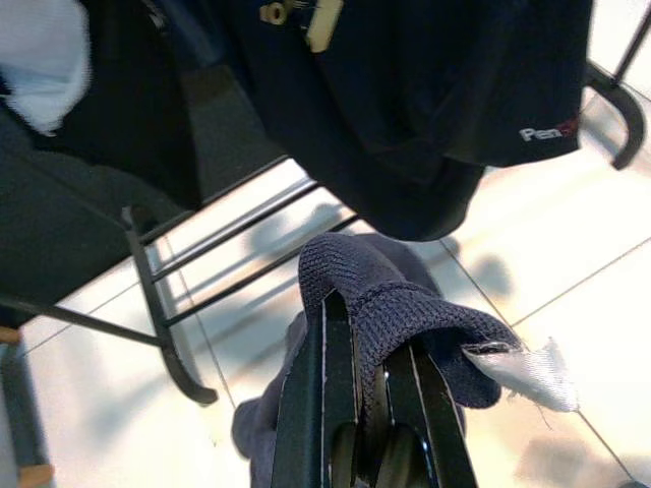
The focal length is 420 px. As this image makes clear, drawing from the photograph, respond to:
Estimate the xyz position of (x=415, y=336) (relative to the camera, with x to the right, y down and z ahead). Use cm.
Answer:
(1.7, 1.7, 7.7)

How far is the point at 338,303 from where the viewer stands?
0.281ft

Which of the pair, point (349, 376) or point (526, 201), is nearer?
point (349, 376)

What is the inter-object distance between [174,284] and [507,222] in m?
0.83

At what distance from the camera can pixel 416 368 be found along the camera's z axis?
7.3 cm

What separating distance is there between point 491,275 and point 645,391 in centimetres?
32.9

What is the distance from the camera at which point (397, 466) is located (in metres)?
0.06

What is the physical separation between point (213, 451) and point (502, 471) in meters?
0.59

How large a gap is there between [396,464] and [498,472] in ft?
2.69

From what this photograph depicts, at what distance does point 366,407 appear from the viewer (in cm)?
7.0

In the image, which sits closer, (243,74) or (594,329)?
(243,74)

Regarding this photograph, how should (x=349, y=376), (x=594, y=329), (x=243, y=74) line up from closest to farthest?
(x=349, y=376)
(x=243, y=74)
(x=594, y=329)

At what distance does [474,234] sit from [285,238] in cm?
45.3

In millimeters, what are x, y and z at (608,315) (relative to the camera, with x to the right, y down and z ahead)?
(549, 139, 790)

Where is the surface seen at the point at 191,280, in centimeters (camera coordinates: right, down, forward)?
(-35.6, 9.2, 105.5)

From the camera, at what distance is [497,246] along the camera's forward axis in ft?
2.92

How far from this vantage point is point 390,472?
63 millimetres

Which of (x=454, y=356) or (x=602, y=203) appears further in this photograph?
(x=602, y=203)

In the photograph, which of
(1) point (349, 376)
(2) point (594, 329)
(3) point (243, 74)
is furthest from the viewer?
(2) point (594, 329)

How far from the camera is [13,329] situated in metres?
1.13

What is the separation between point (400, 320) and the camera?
0.249ft

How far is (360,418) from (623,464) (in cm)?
87.1

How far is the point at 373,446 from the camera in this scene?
0.07 meters
